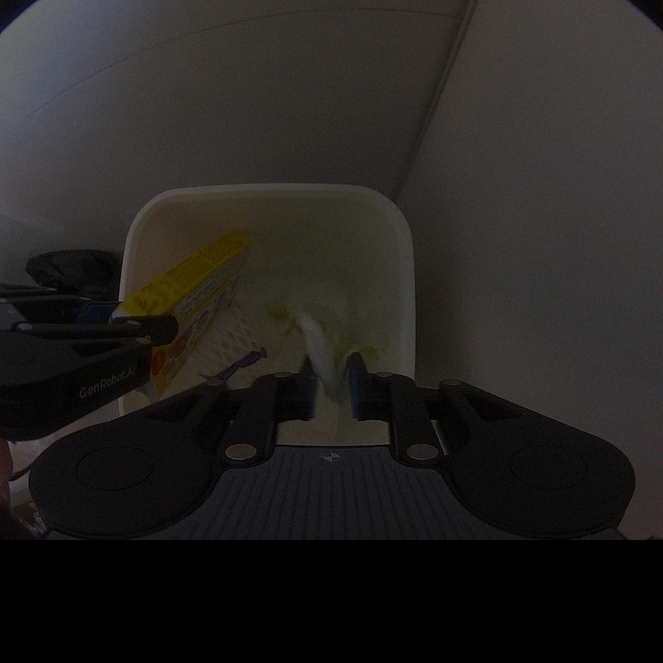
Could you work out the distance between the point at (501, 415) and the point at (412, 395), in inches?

1.0 inches

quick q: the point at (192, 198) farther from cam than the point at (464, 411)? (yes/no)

Yes

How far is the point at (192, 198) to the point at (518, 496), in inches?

9.1 inches

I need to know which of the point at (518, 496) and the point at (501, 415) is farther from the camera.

The point at (501, 415)

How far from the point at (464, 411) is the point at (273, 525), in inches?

2.0 inches

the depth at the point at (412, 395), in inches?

3.1 inches

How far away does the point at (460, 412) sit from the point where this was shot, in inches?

2.6 inches

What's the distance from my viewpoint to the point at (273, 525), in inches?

1.5 inches

